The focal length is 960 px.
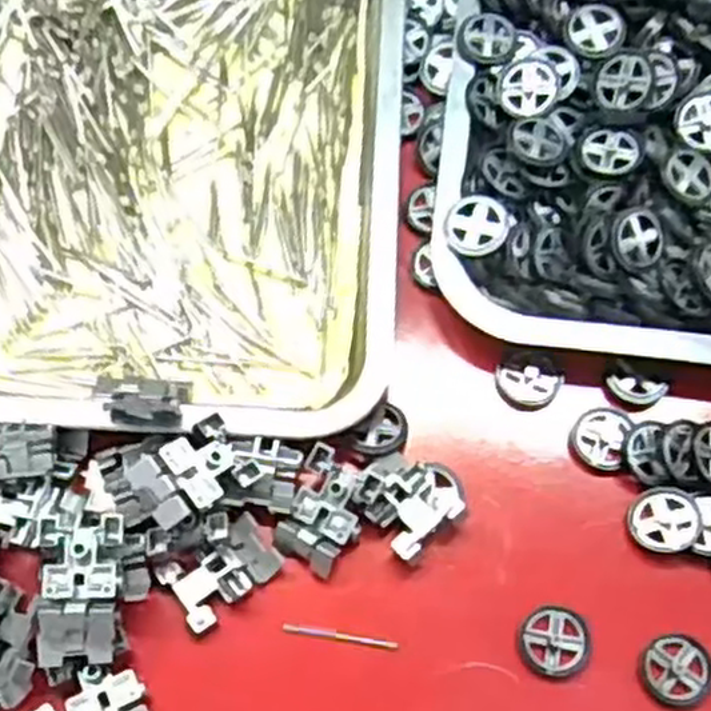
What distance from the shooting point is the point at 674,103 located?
450 millimetres

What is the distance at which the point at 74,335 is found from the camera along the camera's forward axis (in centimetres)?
41.7

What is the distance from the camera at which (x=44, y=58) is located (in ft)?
1.549

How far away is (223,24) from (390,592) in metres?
0.288

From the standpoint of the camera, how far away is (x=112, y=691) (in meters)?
0.341

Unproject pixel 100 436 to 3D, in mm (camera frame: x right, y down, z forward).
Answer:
(-106, 35, 393)

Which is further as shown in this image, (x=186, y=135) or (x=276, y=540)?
(x=186, y=135)

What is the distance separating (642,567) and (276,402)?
16.3 centimetres

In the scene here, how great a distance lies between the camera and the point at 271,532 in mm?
377

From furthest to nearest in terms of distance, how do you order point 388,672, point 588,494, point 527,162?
1. point 527,162
2. point 588,494
3. point 388,672

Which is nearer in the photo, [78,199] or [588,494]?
[588,494]

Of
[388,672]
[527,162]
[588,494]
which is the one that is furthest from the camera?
[527,162]

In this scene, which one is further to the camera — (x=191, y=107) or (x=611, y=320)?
(x=191, y=107)

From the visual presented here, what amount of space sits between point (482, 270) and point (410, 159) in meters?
0.069

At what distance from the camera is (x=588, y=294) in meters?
0.414

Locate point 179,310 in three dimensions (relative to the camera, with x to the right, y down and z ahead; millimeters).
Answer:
(-77, -18, 420)

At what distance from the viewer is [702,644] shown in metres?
0.367

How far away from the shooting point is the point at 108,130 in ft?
1.510

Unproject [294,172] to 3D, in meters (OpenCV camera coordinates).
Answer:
(-0.029, -0.082, 0.454)

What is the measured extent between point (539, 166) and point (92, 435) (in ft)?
0.736

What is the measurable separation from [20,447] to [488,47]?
0.273m

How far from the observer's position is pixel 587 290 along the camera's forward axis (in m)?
0.415

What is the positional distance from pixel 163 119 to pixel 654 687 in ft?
1.086
